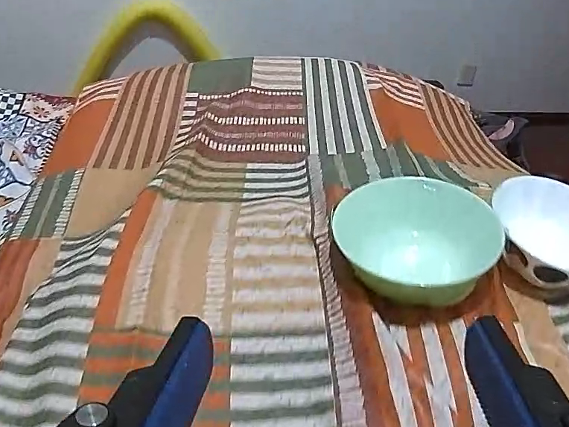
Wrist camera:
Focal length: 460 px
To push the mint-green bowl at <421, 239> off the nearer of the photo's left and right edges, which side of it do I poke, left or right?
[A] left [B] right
[A] left

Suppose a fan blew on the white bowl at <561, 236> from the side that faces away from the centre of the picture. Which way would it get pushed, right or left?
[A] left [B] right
[A] left

